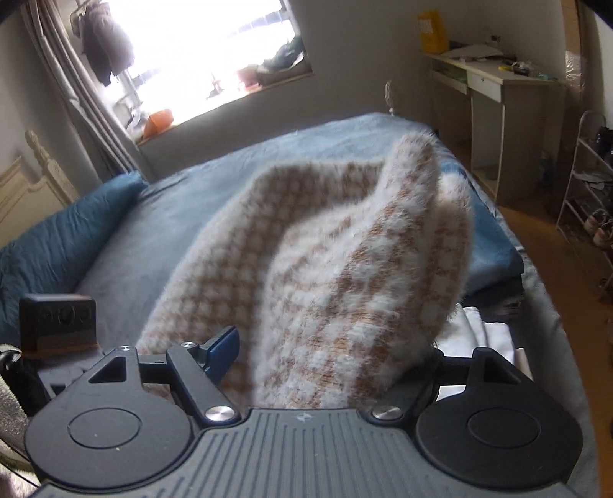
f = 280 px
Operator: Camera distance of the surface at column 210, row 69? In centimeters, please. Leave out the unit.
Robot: 202.6
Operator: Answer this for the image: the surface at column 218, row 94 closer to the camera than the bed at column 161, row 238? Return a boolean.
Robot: false
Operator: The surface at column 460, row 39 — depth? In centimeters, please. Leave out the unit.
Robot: 108.8
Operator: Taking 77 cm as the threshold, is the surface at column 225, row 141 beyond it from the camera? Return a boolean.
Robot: true
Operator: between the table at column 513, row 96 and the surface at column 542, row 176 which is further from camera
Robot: surface at column 542, row 176
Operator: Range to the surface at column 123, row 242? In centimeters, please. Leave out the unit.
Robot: 105.3
